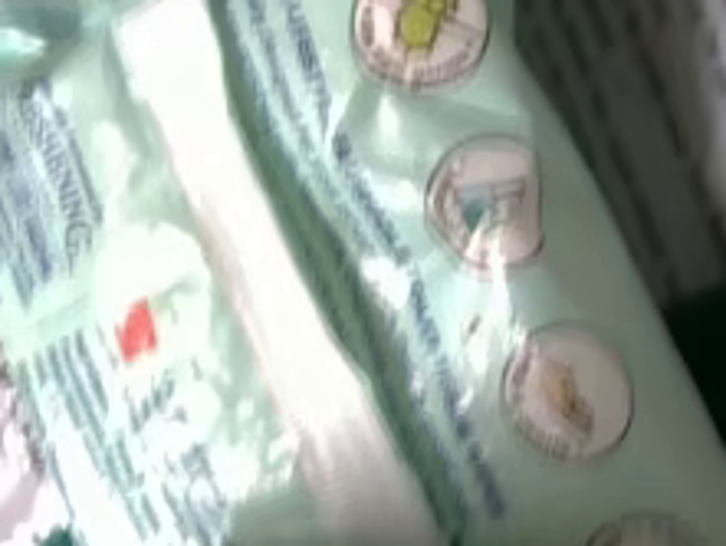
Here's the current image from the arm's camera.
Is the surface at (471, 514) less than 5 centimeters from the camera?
nope
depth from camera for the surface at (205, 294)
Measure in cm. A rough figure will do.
approx. 11 centimeters
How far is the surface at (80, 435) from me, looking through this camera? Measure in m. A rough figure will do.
approx. 0.12 meters
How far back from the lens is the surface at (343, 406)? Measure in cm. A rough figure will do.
approx. 10 centimeters
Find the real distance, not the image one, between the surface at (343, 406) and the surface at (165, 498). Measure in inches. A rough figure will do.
approx. 1 inch
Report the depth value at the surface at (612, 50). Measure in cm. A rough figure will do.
approx. 12 centimeters
